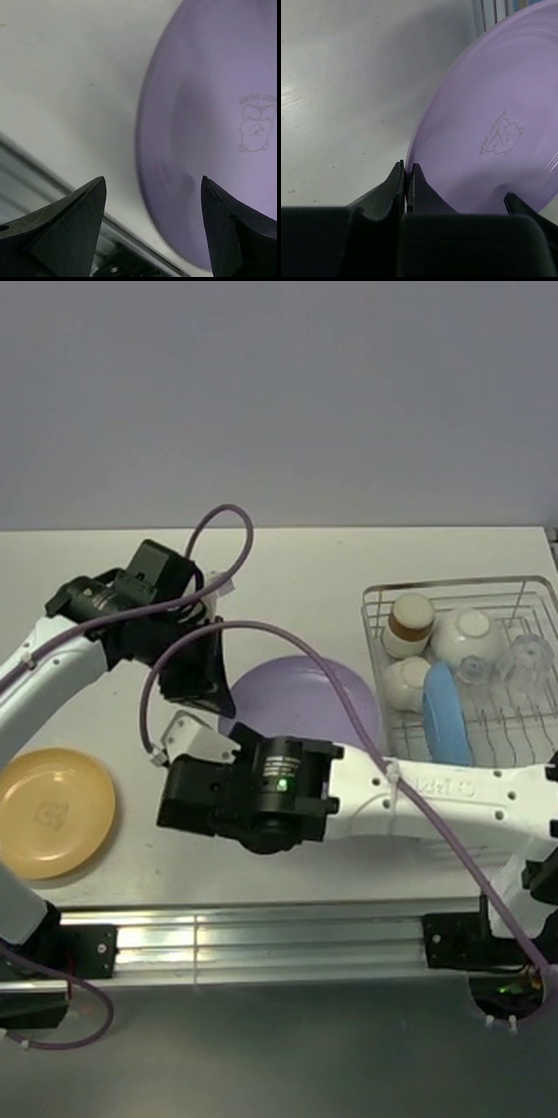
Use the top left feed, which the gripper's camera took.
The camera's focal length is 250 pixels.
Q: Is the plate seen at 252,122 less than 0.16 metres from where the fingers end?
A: Yes.
